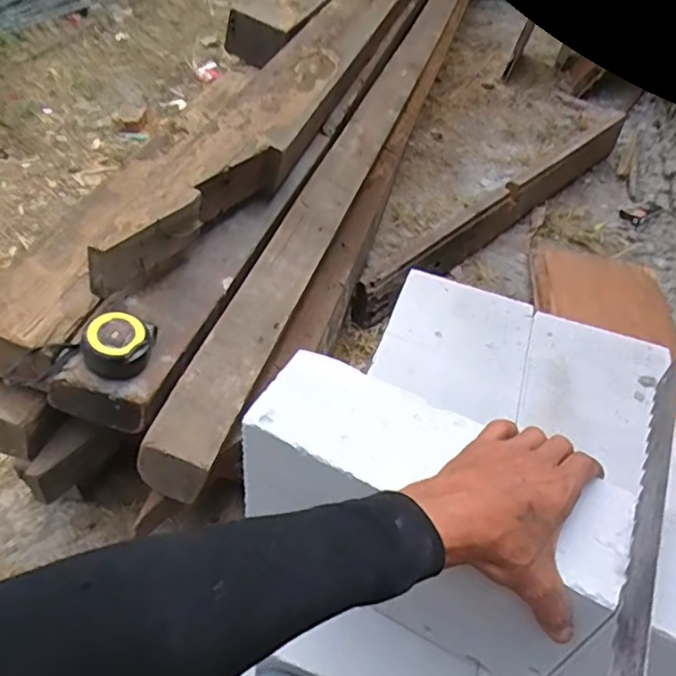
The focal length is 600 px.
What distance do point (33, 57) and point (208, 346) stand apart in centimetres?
148.4

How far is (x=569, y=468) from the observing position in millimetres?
421

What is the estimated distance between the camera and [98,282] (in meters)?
0.617

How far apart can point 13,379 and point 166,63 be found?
4.811 ft

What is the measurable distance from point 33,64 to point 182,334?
143.9cm

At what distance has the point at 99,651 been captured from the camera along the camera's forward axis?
0.847 ft

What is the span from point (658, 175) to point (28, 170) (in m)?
1.554

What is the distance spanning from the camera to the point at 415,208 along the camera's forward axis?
1.433 m

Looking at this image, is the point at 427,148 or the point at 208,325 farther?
the point at 427,148

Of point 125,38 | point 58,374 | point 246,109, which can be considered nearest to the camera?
point 58,374

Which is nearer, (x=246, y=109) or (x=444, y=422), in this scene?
(x=444, y=422)

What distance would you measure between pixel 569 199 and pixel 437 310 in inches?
31.99

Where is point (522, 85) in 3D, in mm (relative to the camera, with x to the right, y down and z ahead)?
(552, -758, 1785)

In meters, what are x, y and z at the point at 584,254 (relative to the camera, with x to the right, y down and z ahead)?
(0.545, -0.184, 1.316)

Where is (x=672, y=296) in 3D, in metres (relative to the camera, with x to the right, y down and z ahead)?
(0.691, -0.086, 1.228)

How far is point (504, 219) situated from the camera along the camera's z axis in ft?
4.378

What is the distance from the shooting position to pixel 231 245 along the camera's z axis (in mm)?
774

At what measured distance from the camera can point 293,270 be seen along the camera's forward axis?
782 mm

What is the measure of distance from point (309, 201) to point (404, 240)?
523 millimetres

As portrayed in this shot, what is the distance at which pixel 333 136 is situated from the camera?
38.74 inches

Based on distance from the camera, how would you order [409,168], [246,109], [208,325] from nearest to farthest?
1. [208,325]
2. [246,109]
3. [409,168]

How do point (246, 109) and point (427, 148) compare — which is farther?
point (427, 148)

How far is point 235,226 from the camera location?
800 mm
